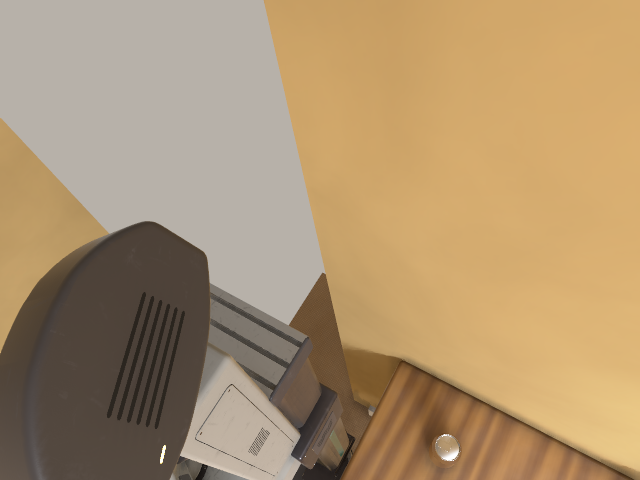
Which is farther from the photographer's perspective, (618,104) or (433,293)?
(433,293)

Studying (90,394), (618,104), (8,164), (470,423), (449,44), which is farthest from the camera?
(8,164)

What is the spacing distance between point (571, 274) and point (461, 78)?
0.281m

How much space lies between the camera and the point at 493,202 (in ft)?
1.674

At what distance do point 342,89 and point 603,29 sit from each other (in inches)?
9.76

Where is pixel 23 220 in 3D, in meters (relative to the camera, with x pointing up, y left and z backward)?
(0.079, 1.204, -1.871)

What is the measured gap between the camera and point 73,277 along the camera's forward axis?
1.024 feet

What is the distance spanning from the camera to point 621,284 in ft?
1.660

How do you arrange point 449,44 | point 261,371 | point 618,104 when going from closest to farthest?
point 618,104, point 449,44, point 261,371

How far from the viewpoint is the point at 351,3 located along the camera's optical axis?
1.326 ft

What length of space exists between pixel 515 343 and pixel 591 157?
1.417ft

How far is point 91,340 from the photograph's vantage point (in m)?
0.311

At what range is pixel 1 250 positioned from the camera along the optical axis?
72.42 inches

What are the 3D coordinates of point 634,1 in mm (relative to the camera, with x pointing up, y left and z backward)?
(151, -200, -293)

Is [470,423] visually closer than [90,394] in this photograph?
No

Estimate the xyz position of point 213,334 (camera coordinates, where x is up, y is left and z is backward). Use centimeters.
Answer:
(-14.7, 16.6, -71.9)

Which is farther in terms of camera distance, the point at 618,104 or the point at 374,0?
the point at 374,0

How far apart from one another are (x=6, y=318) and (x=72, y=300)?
206.9 centimetres

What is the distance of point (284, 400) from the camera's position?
0.742 metres

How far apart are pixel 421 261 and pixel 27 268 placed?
1899 mm

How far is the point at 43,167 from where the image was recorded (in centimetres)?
185.7

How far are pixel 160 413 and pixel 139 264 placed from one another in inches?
4.44

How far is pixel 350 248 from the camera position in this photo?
0.793 m
